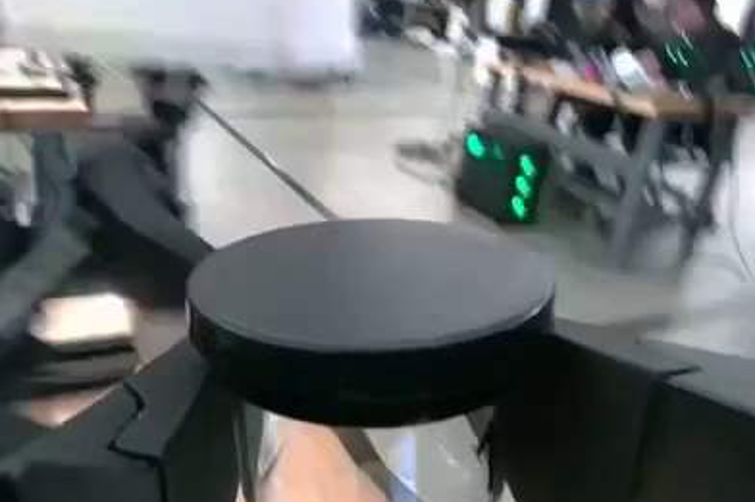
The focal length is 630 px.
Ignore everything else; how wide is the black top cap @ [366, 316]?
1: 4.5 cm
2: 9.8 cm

1: 4.5 cm

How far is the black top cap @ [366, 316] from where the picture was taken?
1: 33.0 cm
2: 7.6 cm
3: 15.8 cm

2: 7.6 cm

